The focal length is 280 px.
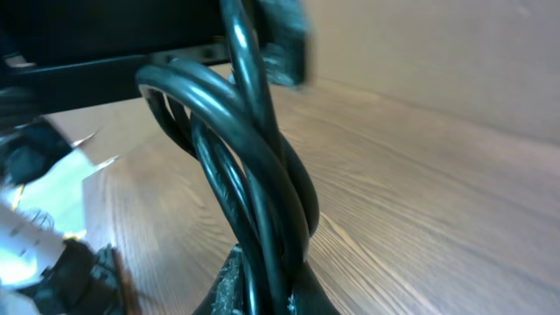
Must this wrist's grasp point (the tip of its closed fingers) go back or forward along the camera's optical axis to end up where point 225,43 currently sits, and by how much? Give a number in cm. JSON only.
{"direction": "forward", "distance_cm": 4.8}

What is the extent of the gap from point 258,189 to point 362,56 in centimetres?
76.3

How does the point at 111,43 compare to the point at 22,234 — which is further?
the point at 22,234

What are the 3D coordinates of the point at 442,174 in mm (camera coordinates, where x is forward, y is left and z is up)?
(511, -298, -33)

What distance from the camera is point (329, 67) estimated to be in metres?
0.881

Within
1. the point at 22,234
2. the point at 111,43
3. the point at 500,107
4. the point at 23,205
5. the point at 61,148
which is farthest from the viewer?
the point at 61,148

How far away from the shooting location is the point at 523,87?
487mm

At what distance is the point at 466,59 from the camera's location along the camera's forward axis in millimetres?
536

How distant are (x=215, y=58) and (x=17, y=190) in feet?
12.076

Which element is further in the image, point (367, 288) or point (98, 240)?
point (98, 240)

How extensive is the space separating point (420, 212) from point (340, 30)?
1.728ft

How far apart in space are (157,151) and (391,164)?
0.677 metres

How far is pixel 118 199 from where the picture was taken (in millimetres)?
743

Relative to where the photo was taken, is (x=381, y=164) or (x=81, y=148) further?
(x=81, y=148)

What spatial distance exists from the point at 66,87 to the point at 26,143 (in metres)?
3.611

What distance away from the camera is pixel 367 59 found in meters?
0.740

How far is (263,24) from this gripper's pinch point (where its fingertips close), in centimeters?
8.8

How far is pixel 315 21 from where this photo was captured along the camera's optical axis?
2.690 ft

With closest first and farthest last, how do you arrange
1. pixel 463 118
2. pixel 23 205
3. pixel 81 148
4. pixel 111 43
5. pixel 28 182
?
pixel 111 43
pixel 463 118
pixel 81 148
pixel 23 205
pixel 28 182

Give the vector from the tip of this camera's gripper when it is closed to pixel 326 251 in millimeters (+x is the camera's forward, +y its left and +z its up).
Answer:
(366, -80, -120)

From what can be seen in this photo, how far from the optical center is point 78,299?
40.4cm

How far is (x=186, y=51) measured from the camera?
0.138m

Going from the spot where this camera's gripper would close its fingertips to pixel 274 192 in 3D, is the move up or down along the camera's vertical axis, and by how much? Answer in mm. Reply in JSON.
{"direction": "up", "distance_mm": 26}

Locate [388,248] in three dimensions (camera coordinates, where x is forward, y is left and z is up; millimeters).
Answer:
(437, -171, -142)

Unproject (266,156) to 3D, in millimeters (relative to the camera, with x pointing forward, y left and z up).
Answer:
(67, 3, 0)

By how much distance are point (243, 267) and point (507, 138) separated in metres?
0.640

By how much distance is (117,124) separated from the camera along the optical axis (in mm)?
888
